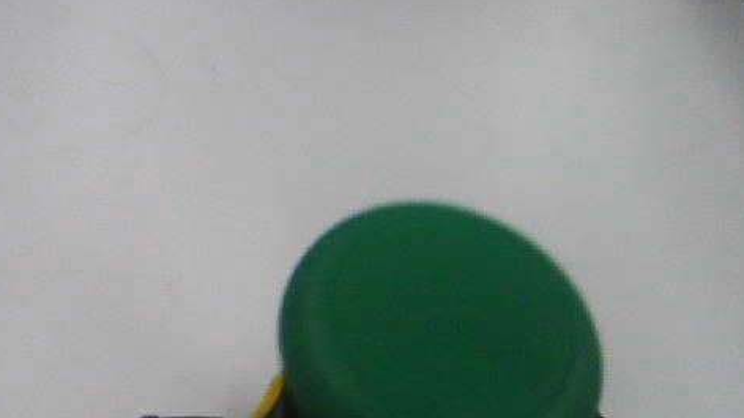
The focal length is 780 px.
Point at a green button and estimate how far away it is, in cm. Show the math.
Pixel: (440, 349)
Opposite edges: (284, 299), (595, 403)
Apparent span = sqrt((595 - 284)^2 + (403 - 299)^2) = 328 px
Actual span: about 3.5 cm
Depth = focal length * actual span / apparent span = 780 * 3.5 / 328 = 8.3 cm
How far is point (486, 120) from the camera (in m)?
0.239
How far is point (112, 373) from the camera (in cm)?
15.9
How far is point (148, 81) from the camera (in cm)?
22.0
